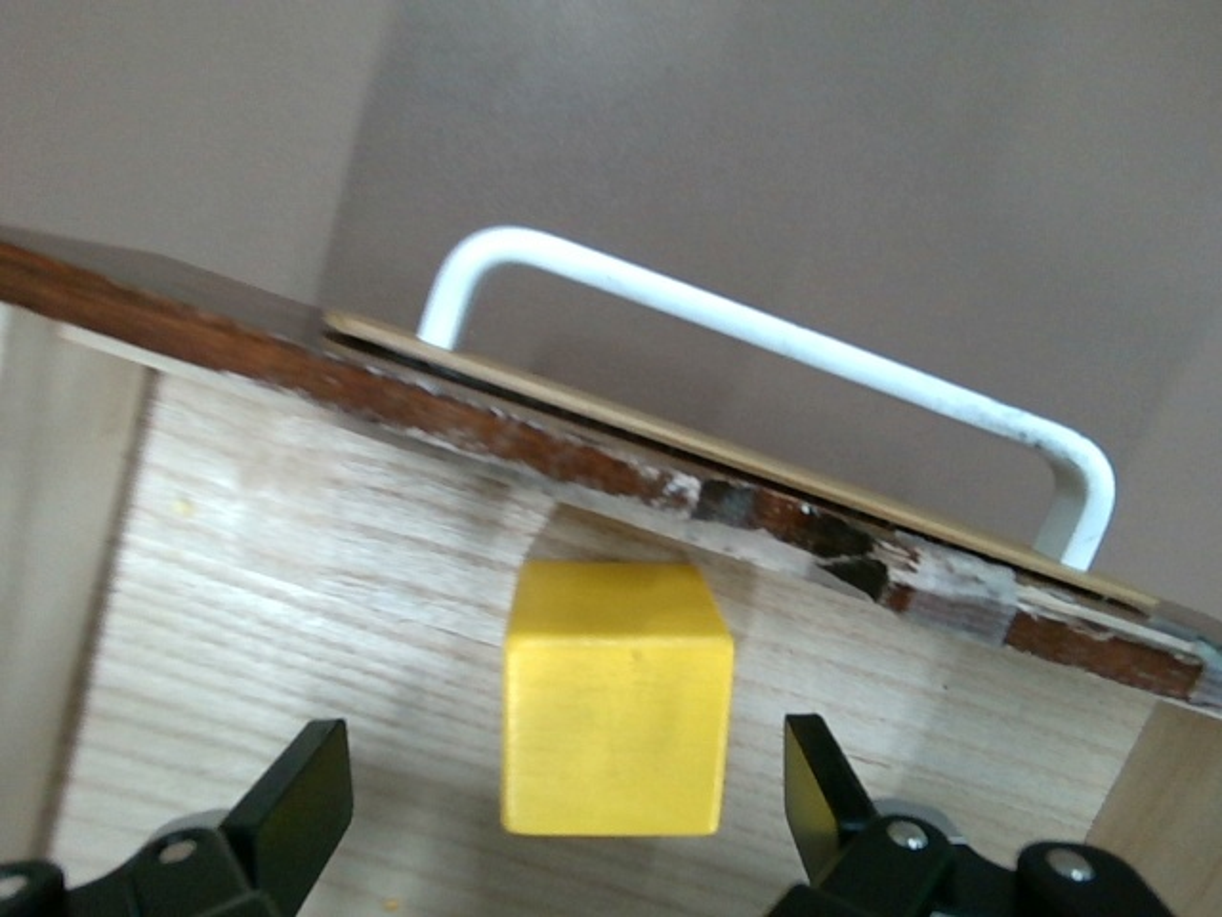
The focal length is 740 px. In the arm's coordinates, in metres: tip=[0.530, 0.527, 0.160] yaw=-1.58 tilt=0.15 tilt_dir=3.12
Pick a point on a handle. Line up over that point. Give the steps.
Handle: at (1075, 524)
Going straight down, the gripper lands at: (567, 730)
Gap right in the picture ≈ 0.122 m
Gap up in the picture ≈ 0.039 m
Picture right, in the arm's axes = (cos(yaw), sin(yaw)) = (cos(-1.58), sin(-1.58)) = (-0.009, -1.000)
Picture up, in the arm's axes = (-sin(yaw), cos(yaw)) = (1.000, -0.009)
Move = gap right · picture right + gap up · picture up = 0.122 · (-0.009, -1.000) + 0.039 · (1.000, -0.009) = (0.038, -0.122) m
New position = tip + move = (0.530, 0.527) + (0.038, -0.122) = (0.568, 0.405) m
Length of the move = √(0.038² + (-0.122)²) = 0.128 m
Already lined up (within 0.02 m)? 0.128 ≥ 0.02, so no
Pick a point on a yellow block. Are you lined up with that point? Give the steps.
Yellow block: at (617, 648)
Going straight down, the gripper lands at: (567, 730)
Gap right in the picture ≈ 0.012 m
Gap up in the picture ≈ 0.023 m
Picture right, in the arm's axes = (cos(yaw), sin(yaw)) = (cos(-1.58), sin(-1.58)) = (-0.009, -1.000)
Picture up, in the arm's axes = (-sin(yaw), cos(yaw)) = (1.000, -0.009)
Move = gap right · picture right + gap up · picture up = 0.012 · (-0.009, -1.000) + 0.023 · (1.000, -0.009) = (0.023, -0.012) m
New position = tip + move = (0.530, 0.527) + (0.023, -0.012) = (0.553, 0.515) m
Length of the move = √(0.023² + (-0.012)²) = 0.026 m
Lined up (within 0.02 m)? 0.026 ≥ 0.02, so no
